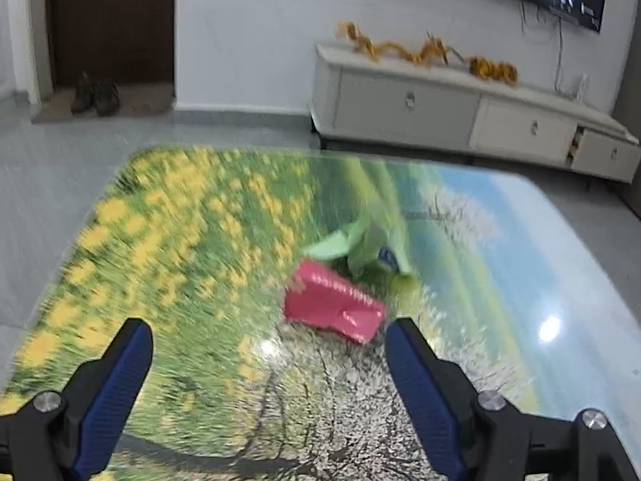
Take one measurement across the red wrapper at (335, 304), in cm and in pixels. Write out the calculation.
True span ≈ 3.9 cm
Opposite edges: (327, 330), (344, 277)
Apparent span = √((344 − 327)² + (330 − 277)²) = 56 px
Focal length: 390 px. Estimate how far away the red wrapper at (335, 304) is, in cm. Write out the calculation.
Distance = focal length × true span ÷ apparent span = 390 × 3.9 ÷ 56 = 27.2 cm
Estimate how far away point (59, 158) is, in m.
1.433
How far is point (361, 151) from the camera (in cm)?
155.8
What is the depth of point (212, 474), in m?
0.181
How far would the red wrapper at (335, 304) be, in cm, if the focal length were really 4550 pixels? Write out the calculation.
Distance = focal length × true span ÷ apparent span = 4550 × 3.9 ÷ 56 = 316.9 cm
